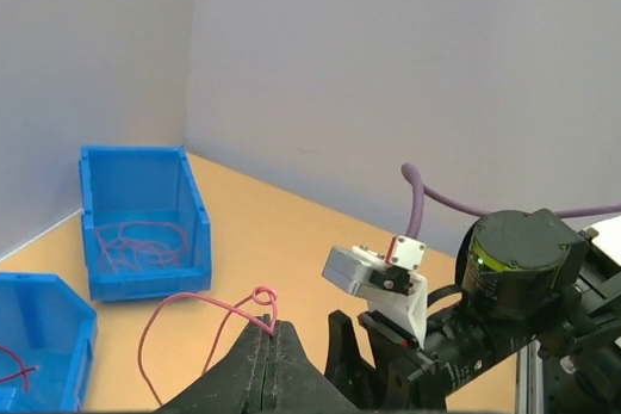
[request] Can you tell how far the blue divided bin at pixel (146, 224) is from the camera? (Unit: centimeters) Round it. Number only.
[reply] 74
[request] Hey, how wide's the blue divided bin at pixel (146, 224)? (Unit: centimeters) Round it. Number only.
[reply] 15
